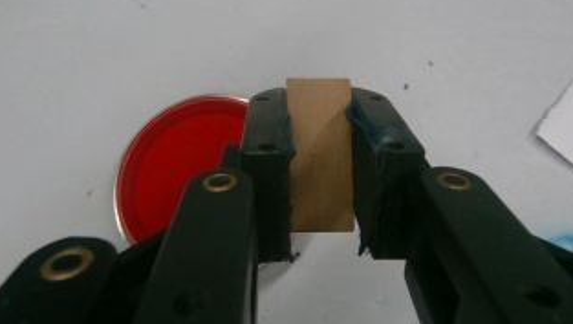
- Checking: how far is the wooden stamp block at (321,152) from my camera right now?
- Its depth is about 4.1 in.
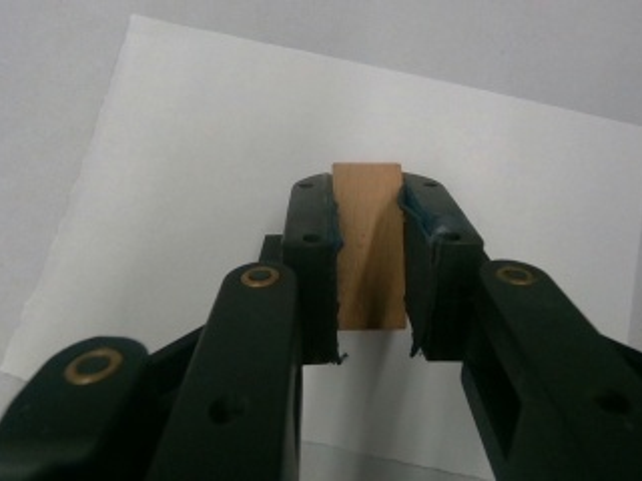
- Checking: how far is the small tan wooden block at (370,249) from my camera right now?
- Its depth is about 4.0 in.
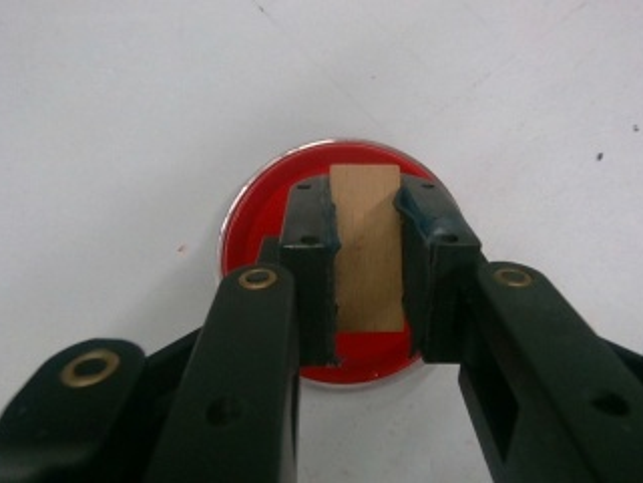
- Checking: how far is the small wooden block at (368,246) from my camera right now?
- Its depth is about 4.1 in.
